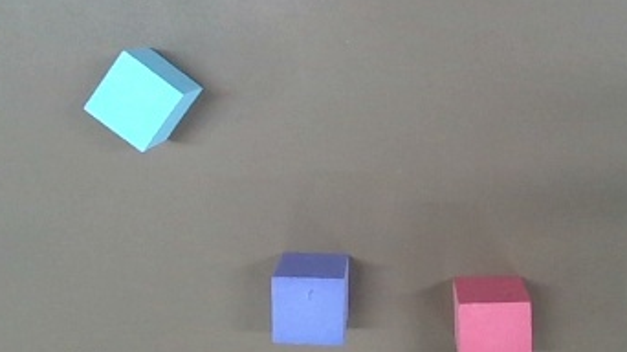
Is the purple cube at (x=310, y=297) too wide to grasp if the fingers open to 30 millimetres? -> Yes.
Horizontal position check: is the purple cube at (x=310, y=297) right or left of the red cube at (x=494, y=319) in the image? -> Left.
